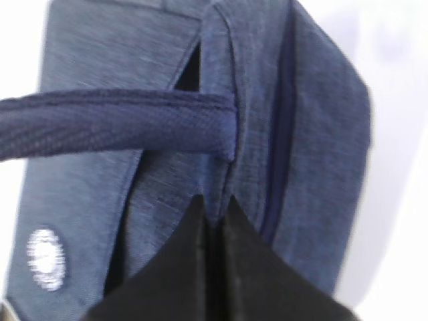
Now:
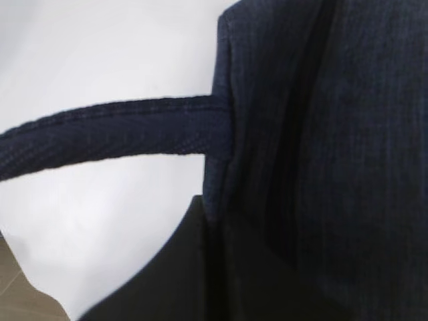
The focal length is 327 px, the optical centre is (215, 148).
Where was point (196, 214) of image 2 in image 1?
on the gripper
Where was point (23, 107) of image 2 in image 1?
out of view
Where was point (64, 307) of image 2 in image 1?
out of view
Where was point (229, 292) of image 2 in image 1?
on the gripper
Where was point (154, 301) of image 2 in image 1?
on the gripper
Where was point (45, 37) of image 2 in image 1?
out of view
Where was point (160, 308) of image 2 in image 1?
on the gripper
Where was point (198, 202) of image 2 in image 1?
on the gripper
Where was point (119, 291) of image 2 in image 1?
on the gripper
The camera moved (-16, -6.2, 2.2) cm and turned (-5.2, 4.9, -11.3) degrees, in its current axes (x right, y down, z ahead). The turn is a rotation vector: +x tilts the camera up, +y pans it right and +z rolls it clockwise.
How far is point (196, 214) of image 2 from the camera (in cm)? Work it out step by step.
In image 1: it moves with the camera, so can't triangulate
Depth by eye ≈ 10.2 cm
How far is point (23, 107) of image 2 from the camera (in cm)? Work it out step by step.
In image 1: out of view, so can't triangulate
Depth by eye ≈ 47.9 cm
